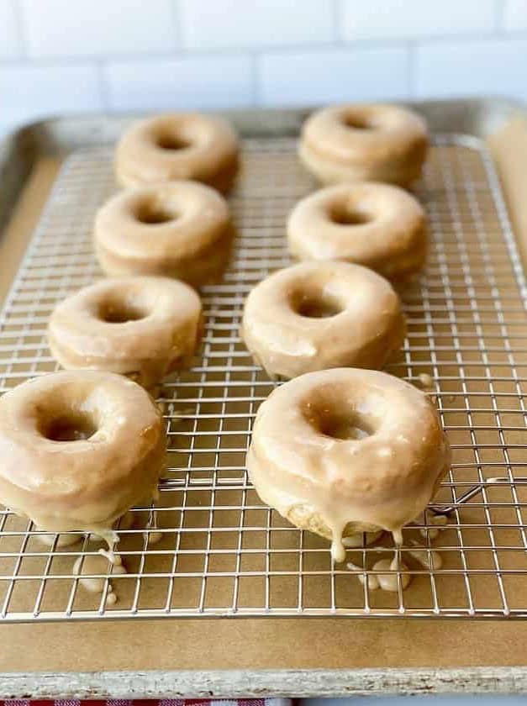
Identify whichever of the point at [46, 280] and the point at [345, 597] lies farther from the camera. Reply in plain English. The point at [46, 280], by depth.
Let me know the depth of the baked donut at [348, 452]. In mm, please. Reply in plain English. 520 millimetres from the camera.
Compute the depth of the point at [150, 418] in camera coordinates. In mm, please. Reply in plain English. Roughly 551 millimetres.
distance camera the point at [33, 304]
In mm, please. Reply in plain English. 680 millimetres, roughly.
Any idea how far the point at [150, 418] is from the baked donut at [348, 452]? In mm, please. Reply in plain English. About 86 millimetres apart.
How far does the point at [46, 280] sit from the point at [345, 597]? In mm, please. Reply in plain English. They're about 266 millimetres apart.
